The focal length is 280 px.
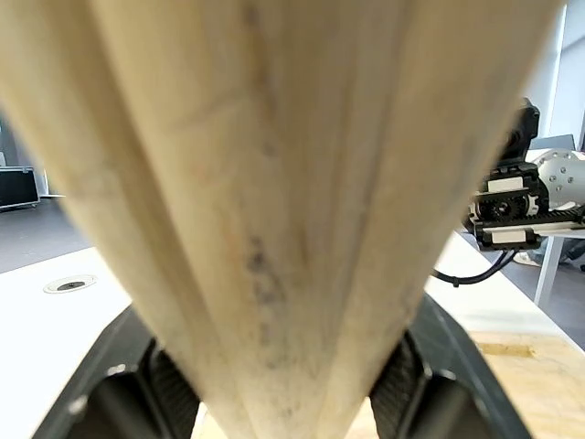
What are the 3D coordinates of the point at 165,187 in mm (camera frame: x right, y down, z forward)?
(-18, -7, 40)

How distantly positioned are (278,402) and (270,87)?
6.5cm

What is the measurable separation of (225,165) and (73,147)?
0.072ft

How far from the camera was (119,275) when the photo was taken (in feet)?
0.156

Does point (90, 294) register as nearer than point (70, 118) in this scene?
No

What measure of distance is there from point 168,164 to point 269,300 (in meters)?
0.027

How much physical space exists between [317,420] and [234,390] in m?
0.023

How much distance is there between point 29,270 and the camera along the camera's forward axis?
16.04 inches

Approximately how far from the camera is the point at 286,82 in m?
0.035

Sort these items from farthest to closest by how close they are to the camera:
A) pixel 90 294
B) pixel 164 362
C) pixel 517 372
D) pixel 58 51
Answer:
pixel 90 294
pixel 517 372
pixel 164 362
pixel 58 51

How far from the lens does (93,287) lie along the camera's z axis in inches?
14.47

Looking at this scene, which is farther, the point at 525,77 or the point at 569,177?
the point at 569,177

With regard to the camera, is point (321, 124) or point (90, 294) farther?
point (90, 294)

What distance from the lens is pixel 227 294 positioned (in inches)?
1.91

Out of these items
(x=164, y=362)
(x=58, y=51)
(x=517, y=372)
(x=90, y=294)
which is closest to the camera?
(x=58, y=51)

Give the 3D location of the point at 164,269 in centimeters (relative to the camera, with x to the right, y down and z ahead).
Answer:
(-2.1, 0.6, 4.6)

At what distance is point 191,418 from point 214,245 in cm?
4.9

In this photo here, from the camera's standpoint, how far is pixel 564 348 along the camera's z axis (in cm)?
26.1

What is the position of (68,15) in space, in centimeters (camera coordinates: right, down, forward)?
(-2.7, -2.6, 3.3)

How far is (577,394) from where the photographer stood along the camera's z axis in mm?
208

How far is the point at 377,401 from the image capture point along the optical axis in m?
0.067

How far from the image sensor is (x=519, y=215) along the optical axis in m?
0.245

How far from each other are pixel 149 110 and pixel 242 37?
1.5cm
